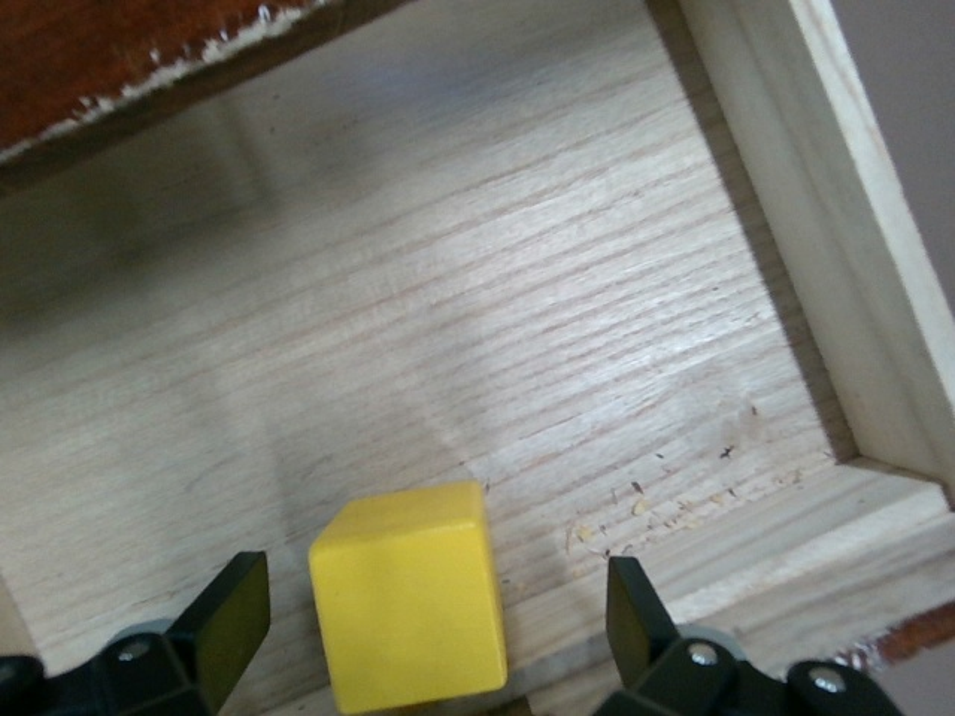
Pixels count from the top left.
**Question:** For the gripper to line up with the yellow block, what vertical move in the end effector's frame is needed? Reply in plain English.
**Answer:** Shift 5 mm up to line up.

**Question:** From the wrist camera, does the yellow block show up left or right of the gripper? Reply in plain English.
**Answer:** Left for the yellow block.

